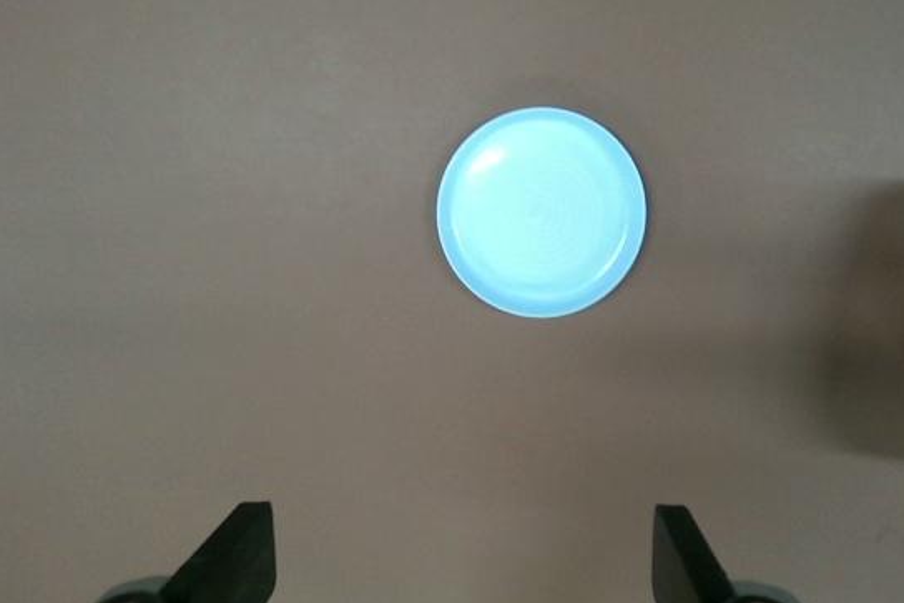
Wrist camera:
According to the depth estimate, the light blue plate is 22.9 inches from the camera.
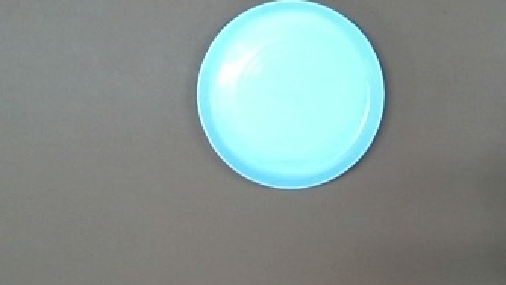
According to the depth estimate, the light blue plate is 23.2 inches from the camera.
